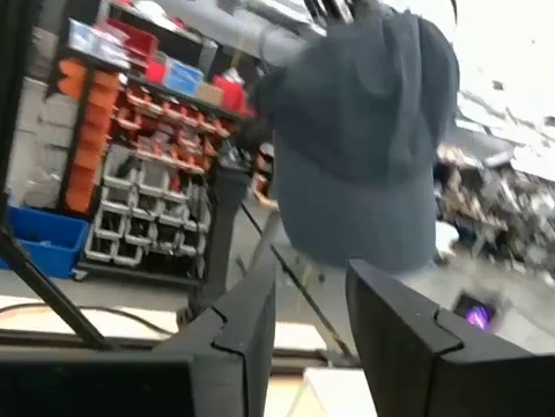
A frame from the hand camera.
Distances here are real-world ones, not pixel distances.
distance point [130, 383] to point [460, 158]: 5.52 m.
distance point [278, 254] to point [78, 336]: 3.02 m.
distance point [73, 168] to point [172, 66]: 0.99 m.
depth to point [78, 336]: 0.67 m.
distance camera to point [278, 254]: 3.65 m.
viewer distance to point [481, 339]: 0.06 m.
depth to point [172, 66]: 2.01 m.
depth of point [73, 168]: 2.39 m.
